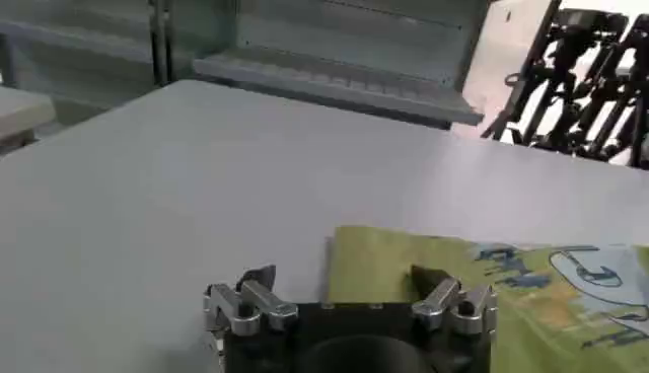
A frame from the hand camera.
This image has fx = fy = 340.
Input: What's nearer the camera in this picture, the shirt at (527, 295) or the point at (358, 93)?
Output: Looks like the shirt at (527, 295).
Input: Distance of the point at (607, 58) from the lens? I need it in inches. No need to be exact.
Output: I'd estimate 36 in.
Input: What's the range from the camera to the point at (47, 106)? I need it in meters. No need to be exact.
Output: Somewhere near 0.41 m.
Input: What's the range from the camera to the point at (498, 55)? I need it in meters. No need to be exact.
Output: Roughly 1.26 m from the viewpoint.
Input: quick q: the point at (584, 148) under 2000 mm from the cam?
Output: Yes
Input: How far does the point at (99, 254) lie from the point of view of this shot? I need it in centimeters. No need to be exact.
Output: The camera is 23 cm from the point at (99, 254).
